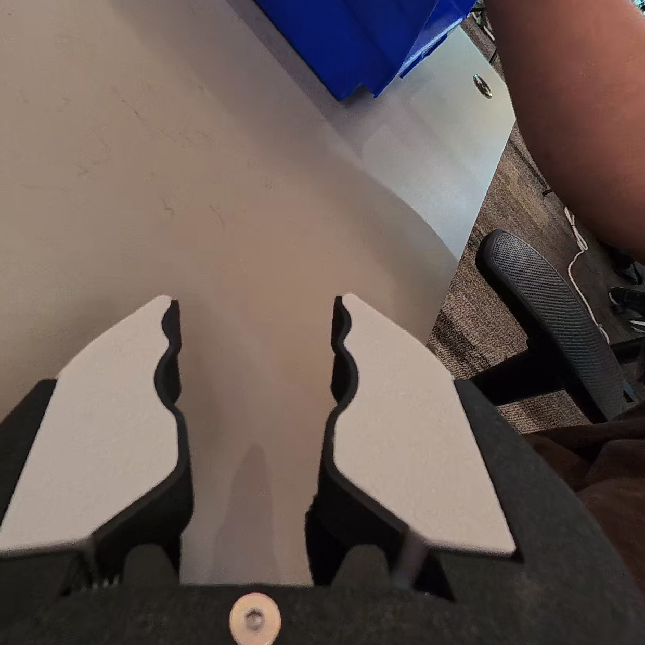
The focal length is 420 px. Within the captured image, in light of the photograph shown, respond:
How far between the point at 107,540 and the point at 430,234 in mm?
347

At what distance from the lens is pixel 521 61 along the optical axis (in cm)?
33.5

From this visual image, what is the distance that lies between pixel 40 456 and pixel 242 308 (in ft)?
0.520

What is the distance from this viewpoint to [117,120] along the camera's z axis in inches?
8.36

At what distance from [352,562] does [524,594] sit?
0.022 m

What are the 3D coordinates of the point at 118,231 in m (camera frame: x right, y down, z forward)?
(-0.100, -0.044, 0.192)

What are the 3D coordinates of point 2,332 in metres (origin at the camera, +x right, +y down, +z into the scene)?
(-0.125, 0.004, 0.146)

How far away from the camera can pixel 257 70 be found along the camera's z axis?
0.990 ft

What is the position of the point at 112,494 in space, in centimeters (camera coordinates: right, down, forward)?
(-3.4, 2.8, 6.2)

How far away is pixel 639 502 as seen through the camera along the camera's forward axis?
289 millimetres

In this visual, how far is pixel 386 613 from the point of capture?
0.051 m

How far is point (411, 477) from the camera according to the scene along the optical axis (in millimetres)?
73

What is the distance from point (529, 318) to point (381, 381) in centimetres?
36.7

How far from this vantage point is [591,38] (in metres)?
0.316

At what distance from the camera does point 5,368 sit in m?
0.143

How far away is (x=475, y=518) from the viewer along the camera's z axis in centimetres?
6.8
